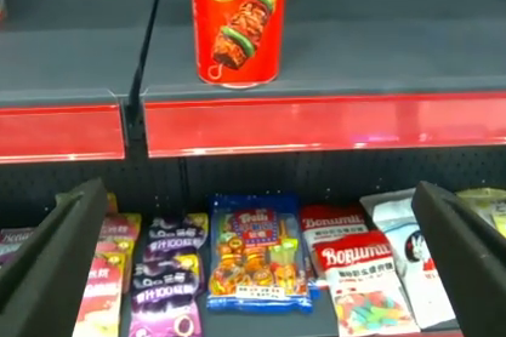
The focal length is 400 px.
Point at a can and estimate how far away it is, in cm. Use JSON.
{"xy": [237, 11], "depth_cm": 26.5}
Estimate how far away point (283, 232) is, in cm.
70.2
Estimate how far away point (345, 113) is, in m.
0.30
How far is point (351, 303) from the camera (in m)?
0.62
